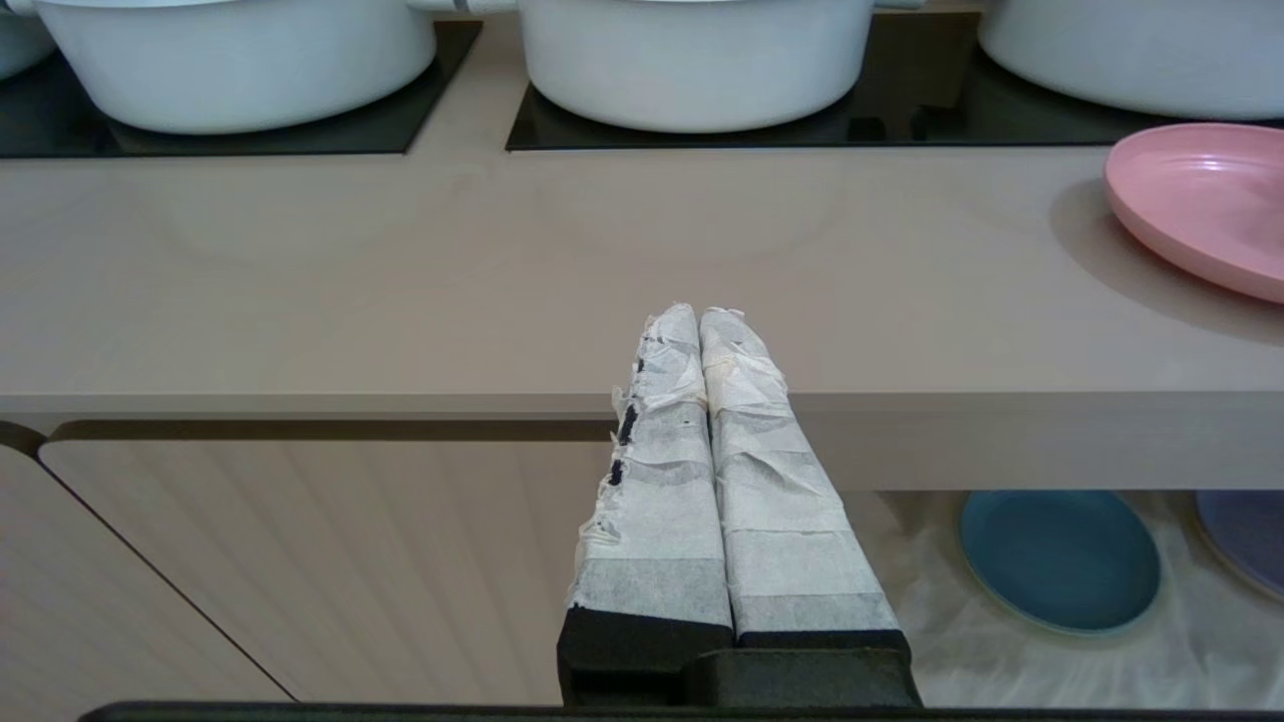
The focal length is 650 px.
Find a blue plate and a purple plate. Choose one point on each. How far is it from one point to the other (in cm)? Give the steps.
Blue plate: at (1059, 561), depth ≈ 65.4 cm
Purple plate: at (1248, 531), depth ≈ 63.7 cm
Difference across the image ≈ 17.9 cm
Depth difference = 65.4 − 63.7 = 1.7 cm
Total distance = √(difference across the image² + depth difference²) = √(17.9² + 1.7²) = 18.0 cm
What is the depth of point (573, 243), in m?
0.388
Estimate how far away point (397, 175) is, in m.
0.445
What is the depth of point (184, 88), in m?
0.449
